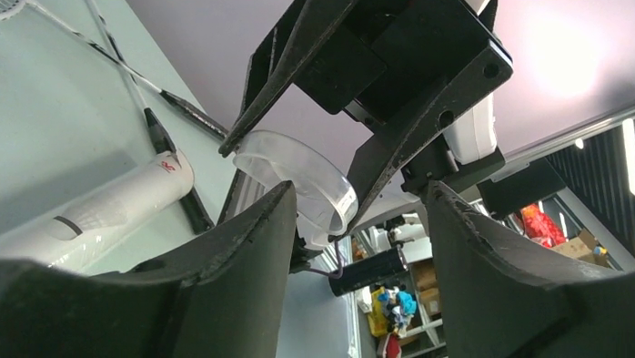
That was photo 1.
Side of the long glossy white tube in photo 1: left.
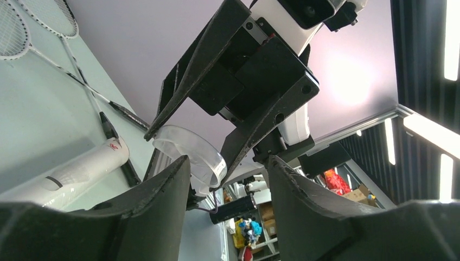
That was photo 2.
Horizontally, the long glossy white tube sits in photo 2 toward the left.
